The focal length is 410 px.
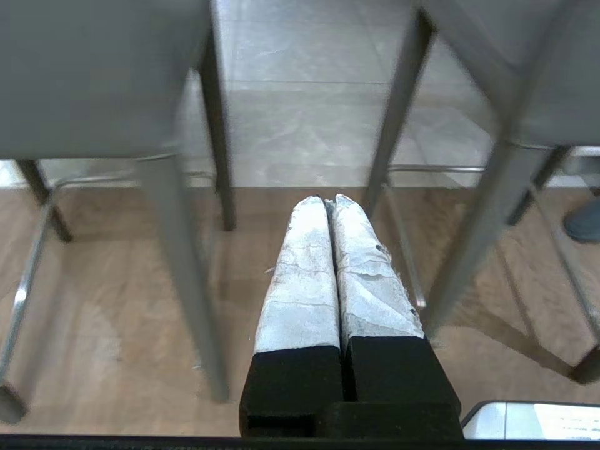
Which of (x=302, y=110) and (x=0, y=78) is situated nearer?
(x=0, y=78)

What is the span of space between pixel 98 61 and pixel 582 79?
0.373 m

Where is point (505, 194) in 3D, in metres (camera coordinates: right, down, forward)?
(0.215, -0.031, 0.424)

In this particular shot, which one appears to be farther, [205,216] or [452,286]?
[205,216]

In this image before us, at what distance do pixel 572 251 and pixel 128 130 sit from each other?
1054 millimetres

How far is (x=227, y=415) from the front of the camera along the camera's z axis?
2.292ft

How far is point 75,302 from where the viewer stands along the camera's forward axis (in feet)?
2.691

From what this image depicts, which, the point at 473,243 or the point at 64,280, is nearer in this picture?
the point at 473,243

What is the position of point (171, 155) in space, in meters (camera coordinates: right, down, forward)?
(-0.109, -0.058, 0.341)

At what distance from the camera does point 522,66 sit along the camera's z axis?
14.28 inches

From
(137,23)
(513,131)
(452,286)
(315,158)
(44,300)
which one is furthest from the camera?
(315,158)

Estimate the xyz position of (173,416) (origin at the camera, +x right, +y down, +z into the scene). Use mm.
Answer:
(-219, 333, 688)

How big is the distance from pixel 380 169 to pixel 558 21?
58.8 centimetres

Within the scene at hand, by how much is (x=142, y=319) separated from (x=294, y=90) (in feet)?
3.214

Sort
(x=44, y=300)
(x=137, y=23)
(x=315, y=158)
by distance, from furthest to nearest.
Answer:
1. (x=315, y=158)
2. (x=44, y=300)
3. (x=137, y=23)

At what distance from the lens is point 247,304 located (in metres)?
0.844

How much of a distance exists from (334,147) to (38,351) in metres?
0.899

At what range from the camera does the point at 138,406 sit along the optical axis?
0.694 meters

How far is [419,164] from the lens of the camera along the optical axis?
1.184 m

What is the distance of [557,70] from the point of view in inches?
12.90

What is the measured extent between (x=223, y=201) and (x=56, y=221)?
368 millimetres

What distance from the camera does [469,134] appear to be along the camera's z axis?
4.272 feet

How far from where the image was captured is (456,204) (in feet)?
3.545
